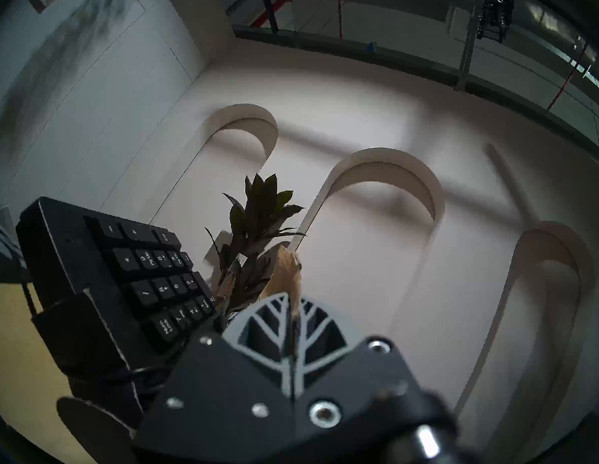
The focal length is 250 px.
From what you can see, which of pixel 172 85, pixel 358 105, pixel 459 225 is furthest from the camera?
pixel 172 85

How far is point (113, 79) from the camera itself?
1.560 m

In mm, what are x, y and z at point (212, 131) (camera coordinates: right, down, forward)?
(-830, -960, 2243)

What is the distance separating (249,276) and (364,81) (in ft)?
5.984

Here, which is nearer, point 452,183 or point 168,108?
point 452,183

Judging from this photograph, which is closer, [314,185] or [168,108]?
[314,185]

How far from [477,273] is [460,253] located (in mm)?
153

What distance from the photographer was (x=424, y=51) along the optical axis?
3172 mm

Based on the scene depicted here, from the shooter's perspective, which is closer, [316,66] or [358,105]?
[358,105]

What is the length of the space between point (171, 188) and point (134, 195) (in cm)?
32.0

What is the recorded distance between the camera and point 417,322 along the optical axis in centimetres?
133.7

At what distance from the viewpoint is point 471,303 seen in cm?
131.6

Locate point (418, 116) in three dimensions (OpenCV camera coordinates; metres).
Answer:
(0.915, -0.879, 1.763)

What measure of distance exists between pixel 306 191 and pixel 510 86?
12.390 ft

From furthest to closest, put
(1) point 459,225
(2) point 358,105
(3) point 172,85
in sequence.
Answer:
(3) point 172,85 > (2) point 358,105 > (1) point 459,225

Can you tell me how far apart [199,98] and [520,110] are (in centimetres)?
290.5

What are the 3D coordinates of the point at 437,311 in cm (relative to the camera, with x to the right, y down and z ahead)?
(78.3, 45.3, 133.9)

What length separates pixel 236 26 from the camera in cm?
239.5

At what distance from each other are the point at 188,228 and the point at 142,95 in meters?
1.228

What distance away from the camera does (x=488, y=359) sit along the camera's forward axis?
1.354m

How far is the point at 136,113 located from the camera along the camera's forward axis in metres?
1.888

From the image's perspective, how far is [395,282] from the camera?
160.9 cm

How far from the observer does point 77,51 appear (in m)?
1.203
